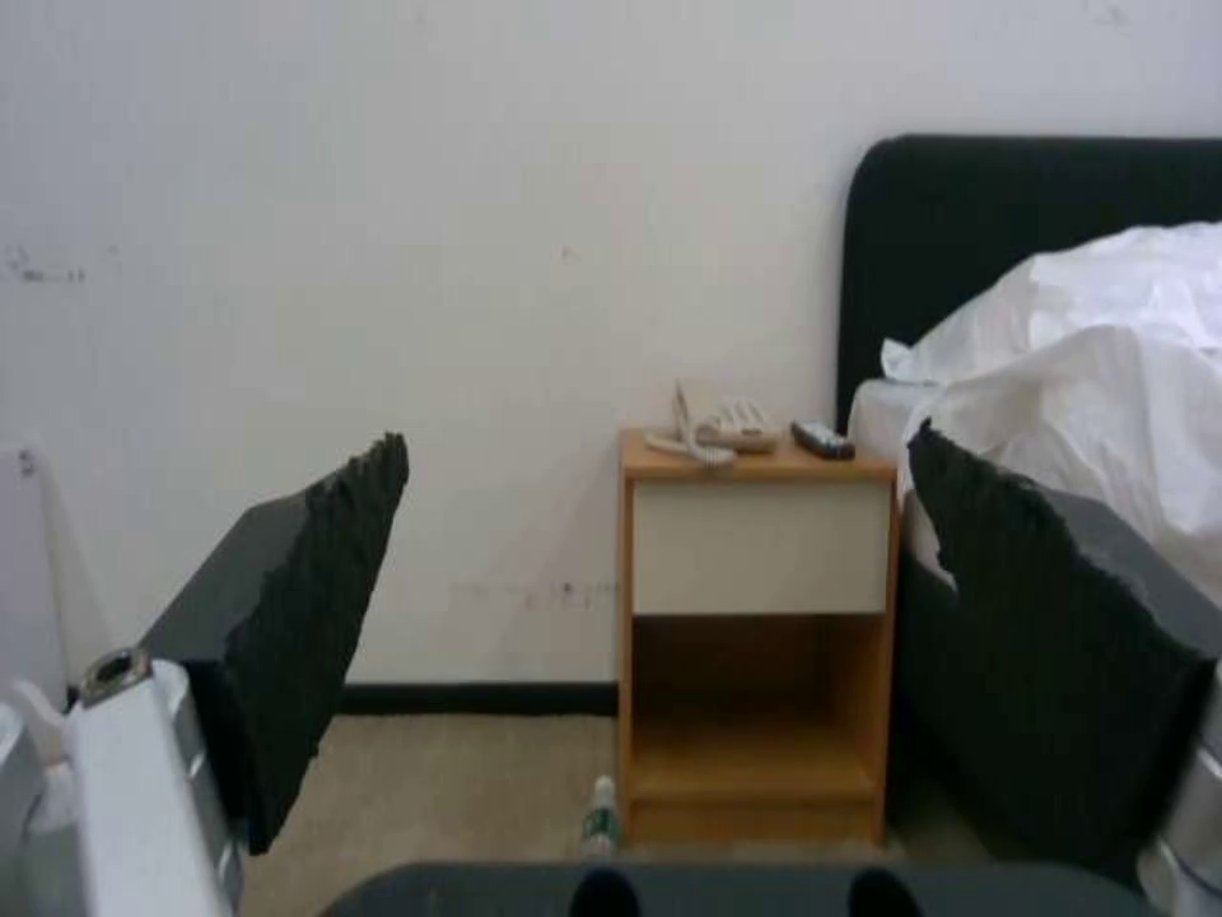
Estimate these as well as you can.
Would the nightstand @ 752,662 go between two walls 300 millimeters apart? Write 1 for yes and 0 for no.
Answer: 0
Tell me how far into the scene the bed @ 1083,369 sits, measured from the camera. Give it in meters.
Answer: 0.613 meters.
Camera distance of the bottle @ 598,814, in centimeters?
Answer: 93.0 centimeters.
